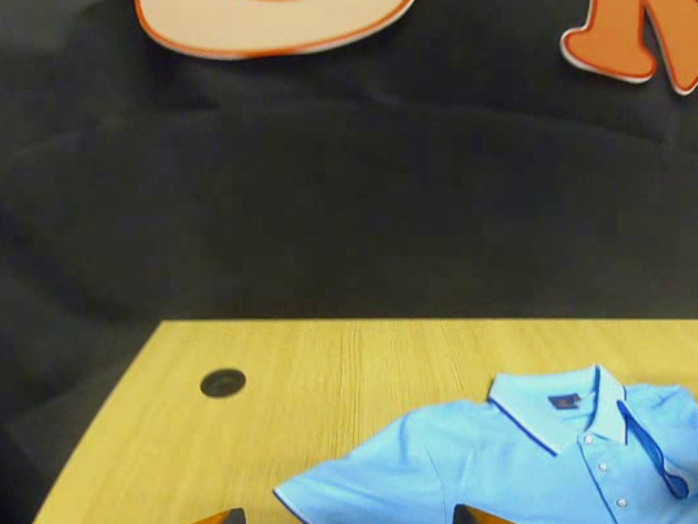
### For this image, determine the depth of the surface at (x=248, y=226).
Measured from the camera, the surface at (x=248, y=226) is 46.8 cm away.

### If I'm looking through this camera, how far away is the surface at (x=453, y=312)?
From the lens, the surface at (x=453, y=312) is about 53.5 cm away.

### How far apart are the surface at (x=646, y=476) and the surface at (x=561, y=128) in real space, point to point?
Between the surface at (x=646, y=476) and the surface at (x=561, y=128), the distance is 40.6 cm.

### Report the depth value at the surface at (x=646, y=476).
The camera sees the surface at (x=646, y=476) at a depth of 26.3 cm.

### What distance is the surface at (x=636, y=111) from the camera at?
The depth of the surface at (x=636, y=111) is 36.9 cm.

